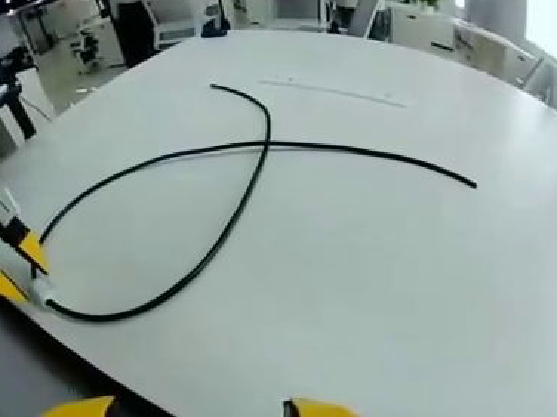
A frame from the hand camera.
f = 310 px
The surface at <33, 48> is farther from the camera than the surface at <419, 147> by 351.2 centimetres.
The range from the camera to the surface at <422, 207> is 33.5 centimetres.
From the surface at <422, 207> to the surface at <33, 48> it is 654.1 centimetres.
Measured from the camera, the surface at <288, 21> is 211.1 centimetres away.
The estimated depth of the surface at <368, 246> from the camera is 29.2 centimetres.
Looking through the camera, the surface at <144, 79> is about 70.8 centimetres away.
